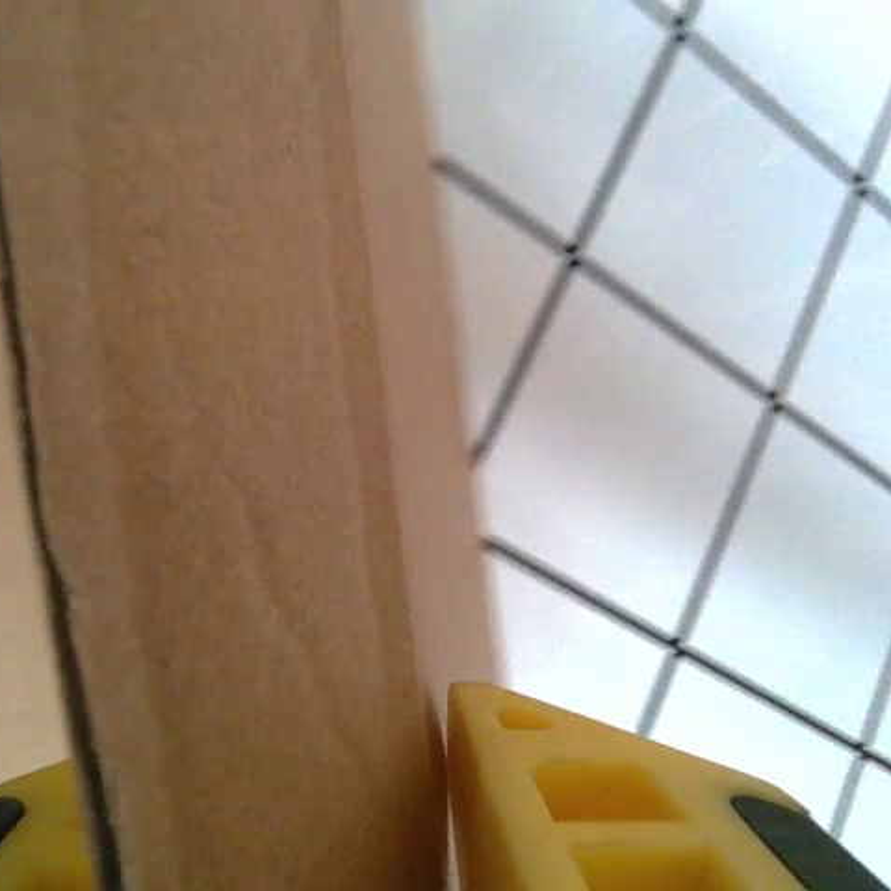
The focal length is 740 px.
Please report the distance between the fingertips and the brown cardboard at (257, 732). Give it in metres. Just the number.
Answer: 0.041
